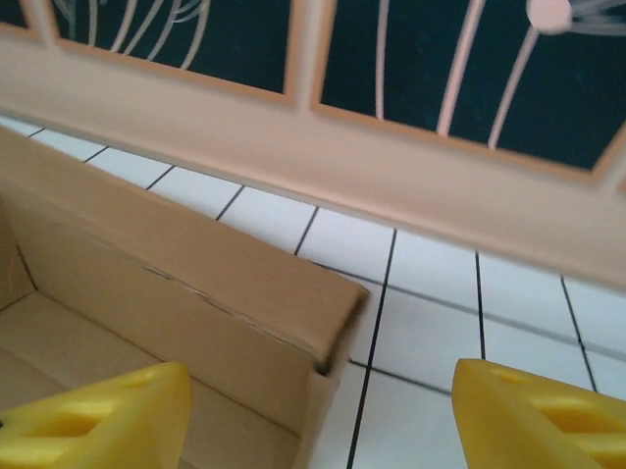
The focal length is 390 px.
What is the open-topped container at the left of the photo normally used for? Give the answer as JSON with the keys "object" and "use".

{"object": "cardboard box", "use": "storing, packing or shipping items"}

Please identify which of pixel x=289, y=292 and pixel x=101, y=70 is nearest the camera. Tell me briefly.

Going with pixel x=289, y=292.

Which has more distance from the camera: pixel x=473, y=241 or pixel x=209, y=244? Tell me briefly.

Pixel x=473, y=241, it's more distant.

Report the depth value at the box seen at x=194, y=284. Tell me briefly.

The depth is 0.163 meters.

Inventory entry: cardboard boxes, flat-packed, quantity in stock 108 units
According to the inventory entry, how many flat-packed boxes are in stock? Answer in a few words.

108 units

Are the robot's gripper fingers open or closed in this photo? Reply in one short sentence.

The gripper is open, with a wide gap between its fingers.

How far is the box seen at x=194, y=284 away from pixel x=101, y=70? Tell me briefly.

Roughly 0.471 meters.

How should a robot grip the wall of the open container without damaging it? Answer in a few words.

Gently, without crushing the cardboard.

